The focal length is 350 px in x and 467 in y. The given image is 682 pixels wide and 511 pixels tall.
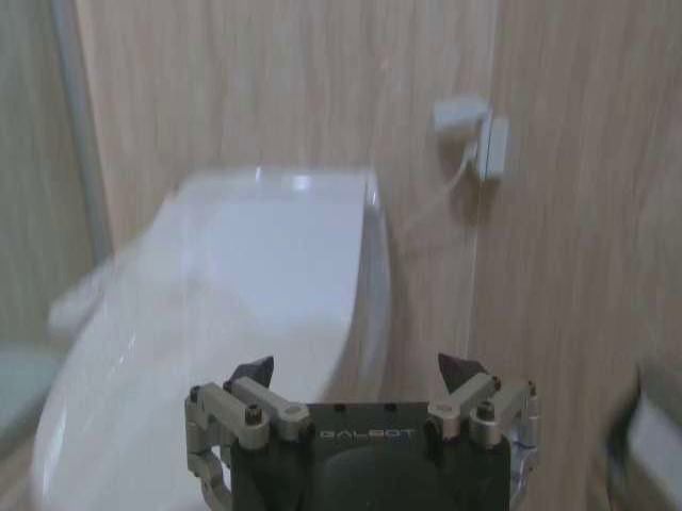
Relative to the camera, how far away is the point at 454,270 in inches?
33.33

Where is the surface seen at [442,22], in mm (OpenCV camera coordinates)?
(212, -386, 743)

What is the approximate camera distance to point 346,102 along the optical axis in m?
0.79

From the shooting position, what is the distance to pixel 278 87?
79.7 cm

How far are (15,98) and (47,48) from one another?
0.11 meters

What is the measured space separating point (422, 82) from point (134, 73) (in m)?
0.68

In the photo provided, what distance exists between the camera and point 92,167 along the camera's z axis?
87.2cm

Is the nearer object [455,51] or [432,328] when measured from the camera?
[455,51]

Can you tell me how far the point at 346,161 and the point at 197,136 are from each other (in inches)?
14.44

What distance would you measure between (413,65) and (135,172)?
71.0 cm

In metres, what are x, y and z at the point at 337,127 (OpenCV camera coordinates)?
(-0.018, -0.233, 0.803)

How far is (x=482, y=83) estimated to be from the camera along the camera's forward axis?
2.486 ft

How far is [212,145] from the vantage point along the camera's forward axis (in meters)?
0.84

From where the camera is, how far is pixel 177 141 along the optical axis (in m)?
0.84

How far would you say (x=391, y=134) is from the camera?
0.80 m

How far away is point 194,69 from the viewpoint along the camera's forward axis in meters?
0.81

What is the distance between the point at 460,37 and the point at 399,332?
54.2 centimetres

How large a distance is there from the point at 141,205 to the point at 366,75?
0.62 m

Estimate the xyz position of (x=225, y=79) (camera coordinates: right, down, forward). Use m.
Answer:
(-0.281, -0.319, 0.806)
